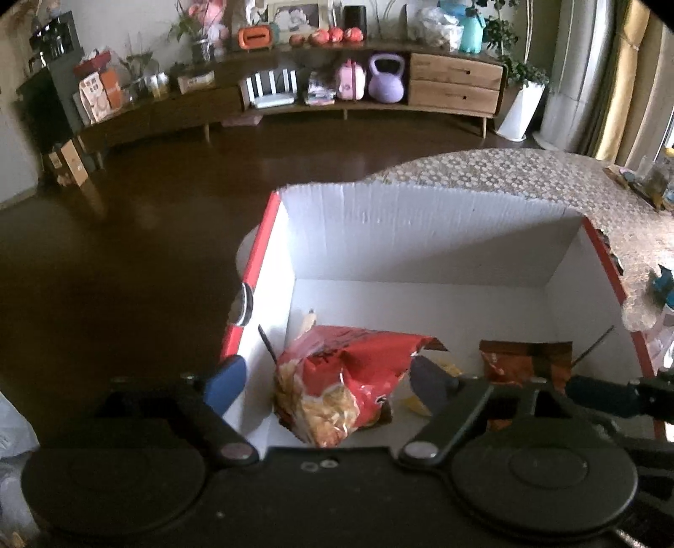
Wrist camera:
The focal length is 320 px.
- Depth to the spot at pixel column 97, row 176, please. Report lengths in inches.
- approx. 60.3 in
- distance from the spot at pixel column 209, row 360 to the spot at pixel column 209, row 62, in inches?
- approx. 56.9 in
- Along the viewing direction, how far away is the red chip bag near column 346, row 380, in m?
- approx. 0.162 m
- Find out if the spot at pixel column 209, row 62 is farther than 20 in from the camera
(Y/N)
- Y
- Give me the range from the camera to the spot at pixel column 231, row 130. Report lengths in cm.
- approx. 160.4 cm
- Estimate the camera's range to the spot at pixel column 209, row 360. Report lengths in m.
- approx. 0.831 m
